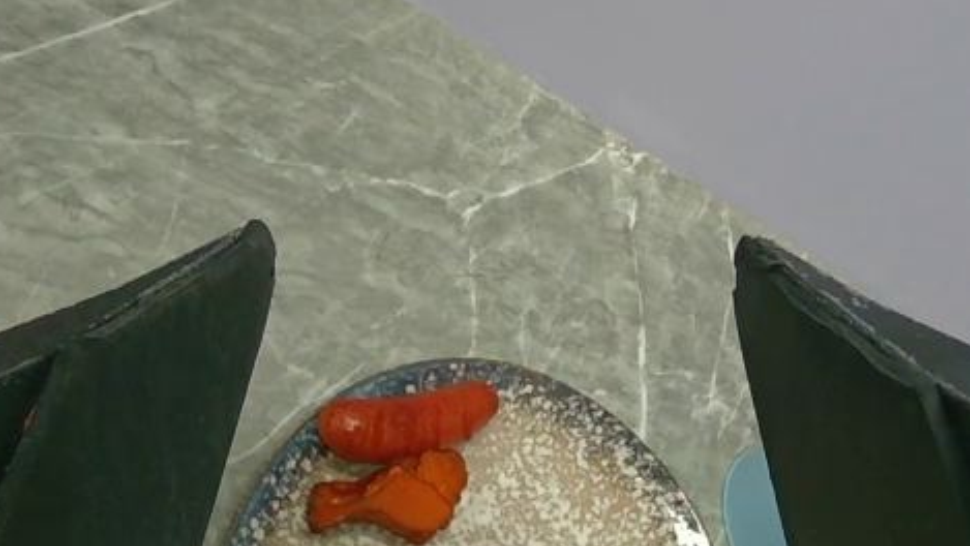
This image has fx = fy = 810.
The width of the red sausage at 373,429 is 2.7 centimetres.
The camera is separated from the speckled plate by 41.2 centimetres.
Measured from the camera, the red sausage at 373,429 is 35.7 centimetres away.
